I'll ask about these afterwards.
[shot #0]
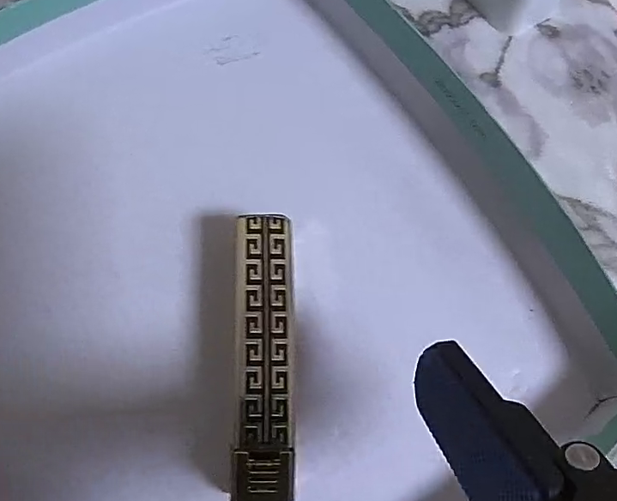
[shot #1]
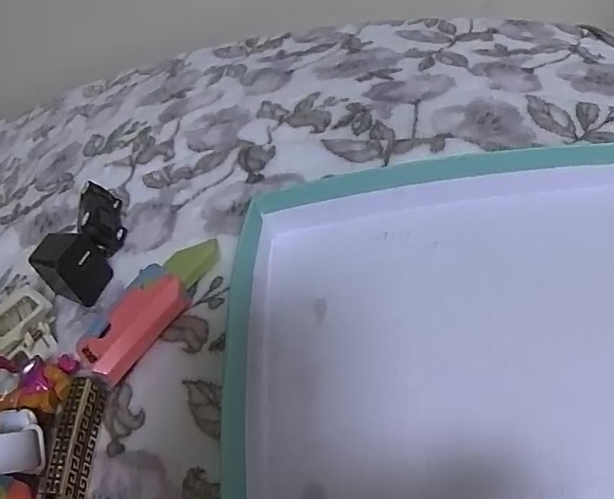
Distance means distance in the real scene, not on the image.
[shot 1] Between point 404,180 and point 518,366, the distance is 119 mm.
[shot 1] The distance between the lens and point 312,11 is 525 mm.
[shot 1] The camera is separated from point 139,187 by 385 mm.
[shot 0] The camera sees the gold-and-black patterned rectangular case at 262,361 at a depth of 132 mm.
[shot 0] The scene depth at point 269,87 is 187 mm.
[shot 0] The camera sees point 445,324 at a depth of 164 mm.
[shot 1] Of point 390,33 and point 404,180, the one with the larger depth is point 390,33.
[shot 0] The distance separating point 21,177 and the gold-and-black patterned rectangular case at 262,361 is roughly 106 mm.
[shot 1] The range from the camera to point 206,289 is 288 mm.
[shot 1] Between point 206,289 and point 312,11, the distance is 375 mm.
